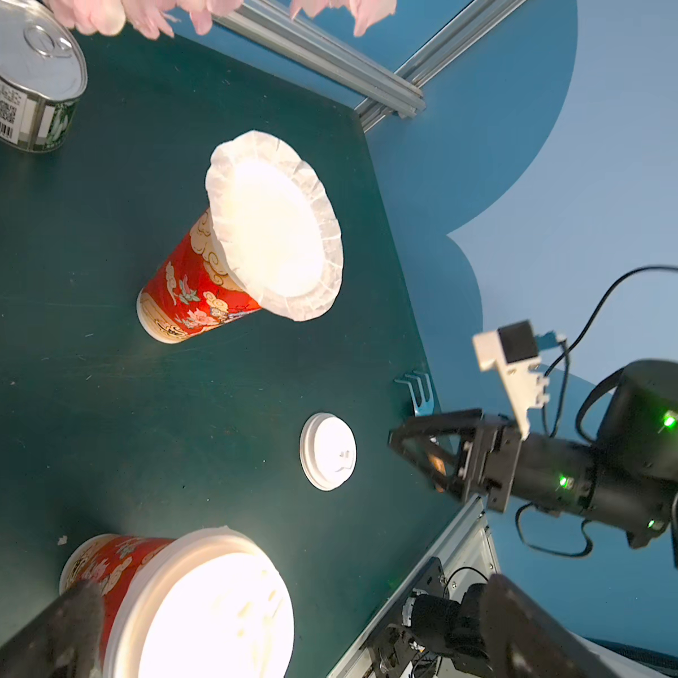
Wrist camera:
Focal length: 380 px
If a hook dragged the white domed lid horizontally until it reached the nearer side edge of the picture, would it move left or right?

left

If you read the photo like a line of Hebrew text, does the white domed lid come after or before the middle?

after

